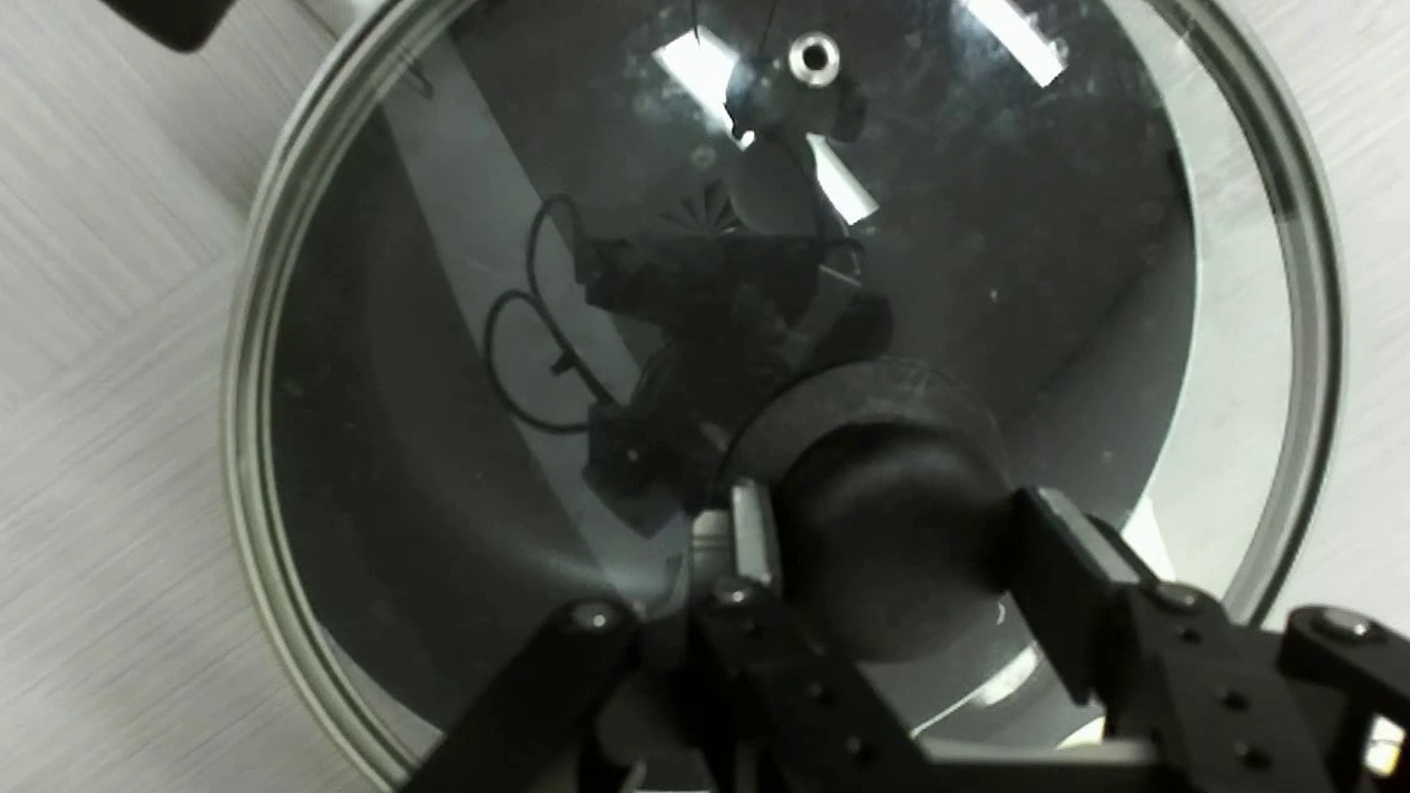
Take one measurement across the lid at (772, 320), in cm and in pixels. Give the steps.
Actual span: about 25.0 cm
Edges: (229, 426), (1324, 213)
Span in pixels = sqrt((1324 - 229)^2 + (426 - 213)^2) = 1116 px
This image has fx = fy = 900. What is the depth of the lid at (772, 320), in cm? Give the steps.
Depth = focal length * actual span / span in pixels = 900 * 25.0 / 1116 = 20.2 cm
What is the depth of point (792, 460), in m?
0.161
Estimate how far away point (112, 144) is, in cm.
26.0
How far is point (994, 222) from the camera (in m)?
0.202
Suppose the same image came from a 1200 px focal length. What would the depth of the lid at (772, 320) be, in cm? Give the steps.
Depth = focal length * actual span / span in pixels = 1200 * 25.0 / 1116 = 26.9 cm
